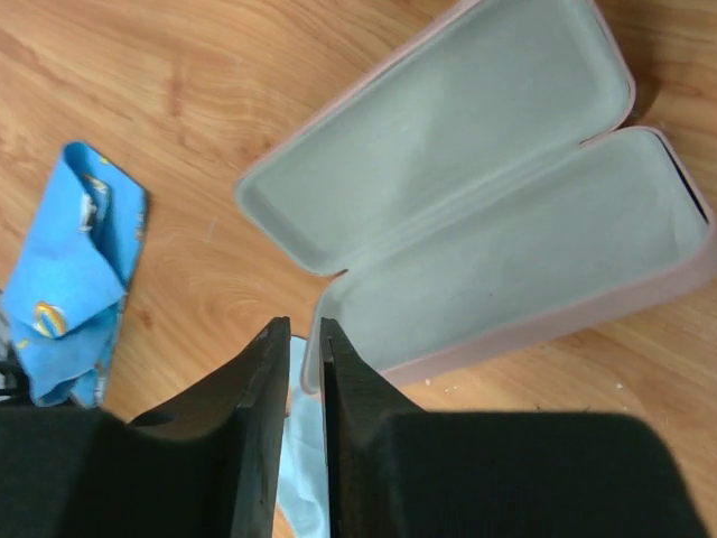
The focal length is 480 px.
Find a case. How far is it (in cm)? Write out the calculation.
Location: (510, 221)
Endpoints: (285, 251), (628, 127)
Apparent size = √((628 - 285)² + (251 - 127)²) = 365 px
True size ≈ 15.3 cm
Depth = focal length × true size / apparent size = 480 × 15.3 / 365 = 20.1 cm
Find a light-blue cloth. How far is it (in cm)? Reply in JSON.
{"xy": [64, 294], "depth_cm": 38.3}
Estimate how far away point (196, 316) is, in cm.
33.7
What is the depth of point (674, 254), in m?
0.136
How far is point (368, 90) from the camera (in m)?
0.183
